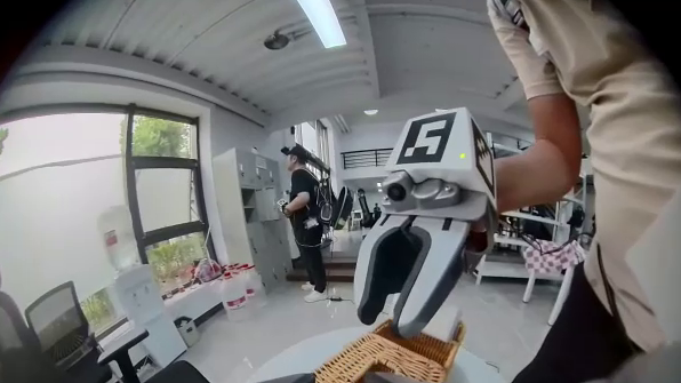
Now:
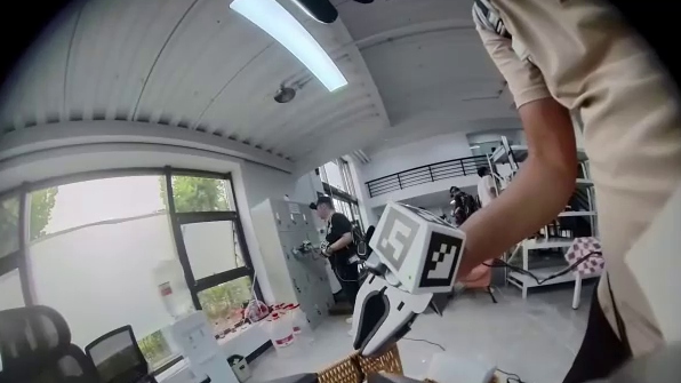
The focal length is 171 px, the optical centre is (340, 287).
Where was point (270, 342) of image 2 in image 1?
[221, 304]
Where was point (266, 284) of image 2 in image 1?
[221, 241]
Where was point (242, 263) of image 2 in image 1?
[197, 217]
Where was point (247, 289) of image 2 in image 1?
[200, 249]
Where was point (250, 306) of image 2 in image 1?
[202, 265]
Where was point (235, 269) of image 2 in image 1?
[189, 223]
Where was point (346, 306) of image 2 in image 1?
[303, 273]
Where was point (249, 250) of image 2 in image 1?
[206, 204]
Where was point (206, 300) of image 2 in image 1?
[155, 259]
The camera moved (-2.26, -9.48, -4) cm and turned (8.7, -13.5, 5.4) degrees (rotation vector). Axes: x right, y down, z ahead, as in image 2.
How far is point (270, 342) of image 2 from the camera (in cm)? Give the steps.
Match in image 1: (221, 304)
Lens distortion: too large to triangulate
Depth by eye ≈ 224.2 cm
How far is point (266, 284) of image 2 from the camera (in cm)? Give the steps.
Match in image 1: (221, 241)
Lens distortion: too large to triangulate
Depth by eye ≈ 239.1 cm
